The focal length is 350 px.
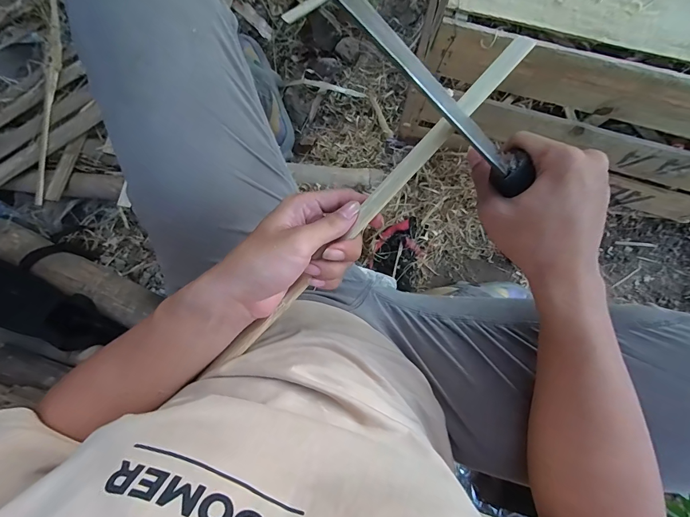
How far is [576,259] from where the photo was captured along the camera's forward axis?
254 mm

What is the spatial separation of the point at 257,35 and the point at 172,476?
85.9 centimetres

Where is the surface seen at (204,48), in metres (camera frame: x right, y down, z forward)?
(-0.119, -0.178, 0.300)

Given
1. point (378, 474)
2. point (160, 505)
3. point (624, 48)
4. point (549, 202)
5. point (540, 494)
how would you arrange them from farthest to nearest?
point (624, 48)
point (540, 494)
point (549, 202)
point (378, 474)
point (160, 505)

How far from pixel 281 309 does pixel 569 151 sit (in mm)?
241

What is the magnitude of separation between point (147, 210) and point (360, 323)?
242 millimetres

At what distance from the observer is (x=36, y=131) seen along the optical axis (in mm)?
668

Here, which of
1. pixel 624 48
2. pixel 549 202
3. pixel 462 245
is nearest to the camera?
pixel 549 202

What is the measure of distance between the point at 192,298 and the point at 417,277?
1.655ft

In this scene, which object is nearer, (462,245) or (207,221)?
(207,221)

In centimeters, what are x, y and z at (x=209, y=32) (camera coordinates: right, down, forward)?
(-11.6, -19.2, 30.2)

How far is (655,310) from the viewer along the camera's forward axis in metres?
0.33

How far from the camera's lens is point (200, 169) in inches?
13.30

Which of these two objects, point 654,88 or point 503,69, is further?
point 654,88

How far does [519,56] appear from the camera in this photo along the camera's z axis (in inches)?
9.66

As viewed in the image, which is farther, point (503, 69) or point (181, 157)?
point (181, 157)

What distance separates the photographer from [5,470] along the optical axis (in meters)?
0.23

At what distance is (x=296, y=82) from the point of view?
760mm

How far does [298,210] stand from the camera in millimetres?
275

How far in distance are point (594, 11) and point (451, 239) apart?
39.1 cm

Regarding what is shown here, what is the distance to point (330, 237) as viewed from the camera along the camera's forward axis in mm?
266

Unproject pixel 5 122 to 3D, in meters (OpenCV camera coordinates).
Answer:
(-0.648, -0.259, 0.676)

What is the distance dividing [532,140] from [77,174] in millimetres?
769
